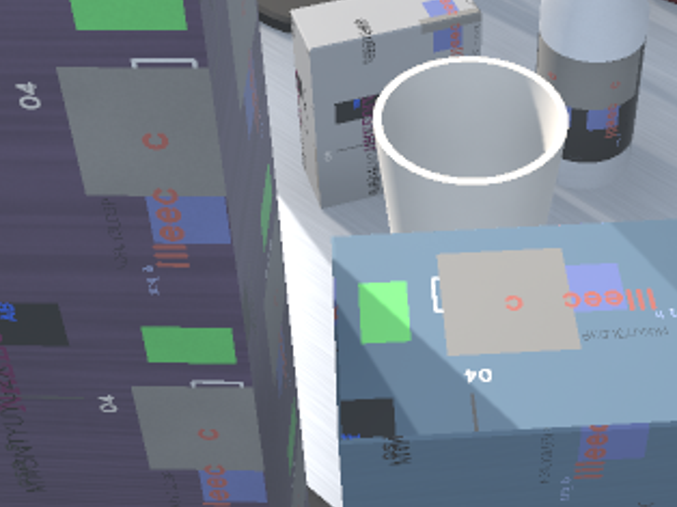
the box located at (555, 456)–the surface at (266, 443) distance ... 7 cm
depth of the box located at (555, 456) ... 30 cm
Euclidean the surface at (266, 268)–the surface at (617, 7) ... 25 cm
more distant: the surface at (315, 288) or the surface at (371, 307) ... The surface at (315, 288)
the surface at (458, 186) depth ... 44 cm
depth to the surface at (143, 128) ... 25 cm
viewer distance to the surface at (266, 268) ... 32 cm
